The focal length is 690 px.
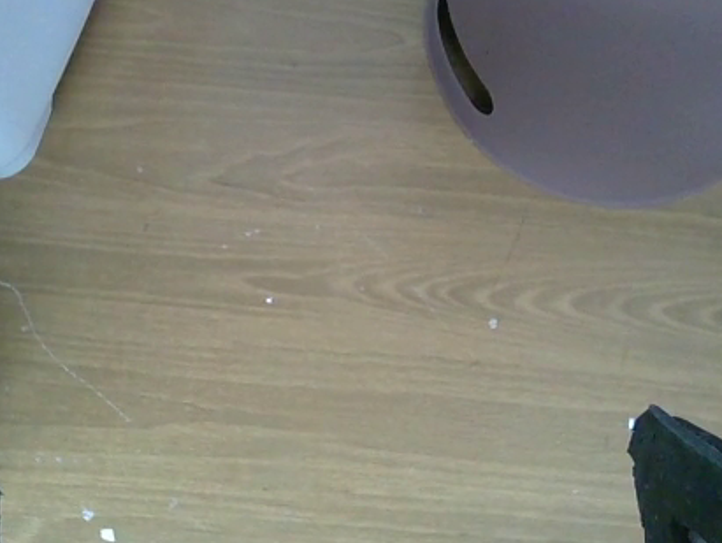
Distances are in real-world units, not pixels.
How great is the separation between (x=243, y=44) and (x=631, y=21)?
0.743ft

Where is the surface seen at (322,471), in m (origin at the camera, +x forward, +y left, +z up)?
(0.352, 0.020, -0.100)

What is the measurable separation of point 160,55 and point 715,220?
0.34m

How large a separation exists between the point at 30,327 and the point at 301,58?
21.8 cm

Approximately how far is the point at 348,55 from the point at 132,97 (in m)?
0.13

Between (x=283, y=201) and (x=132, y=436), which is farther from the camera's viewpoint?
(x=283, y=201)

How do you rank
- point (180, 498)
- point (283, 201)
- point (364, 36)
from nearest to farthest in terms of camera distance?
point (180, 498), point (283, 201), point (364, 36)

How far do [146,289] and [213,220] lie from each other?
52 mm

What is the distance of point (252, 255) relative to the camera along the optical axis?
376 mm

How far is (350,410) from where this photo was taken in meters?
0.36

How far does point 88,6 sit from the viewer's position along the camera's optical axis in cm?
37.4

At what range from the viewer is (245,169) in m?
0.39

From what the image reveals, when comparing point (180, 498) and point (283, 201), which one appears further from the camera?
point (283, 201)

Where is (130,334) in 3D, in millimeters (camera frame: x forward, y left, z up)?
(360, 122, -33)

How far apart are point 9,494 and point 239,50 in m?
0.28

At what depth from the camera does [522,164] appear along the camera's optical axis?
39.0cm

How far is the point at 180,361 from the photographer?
359 mm

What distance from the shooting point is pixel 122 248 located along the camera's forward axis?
0.37 m

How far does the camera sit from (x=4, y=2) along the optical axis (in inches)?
10.73

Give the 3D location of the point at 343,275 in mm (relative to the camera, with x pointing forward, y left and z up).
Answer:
(379, 10, -2)

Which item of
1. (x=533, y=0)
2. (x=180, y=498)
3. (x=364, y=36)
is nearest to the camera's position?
(x=533, y=0)

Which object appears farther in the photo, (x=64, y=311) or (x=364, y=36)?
(x=364, y=36)

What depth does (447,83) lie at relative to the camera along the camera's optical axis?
15.77 inches
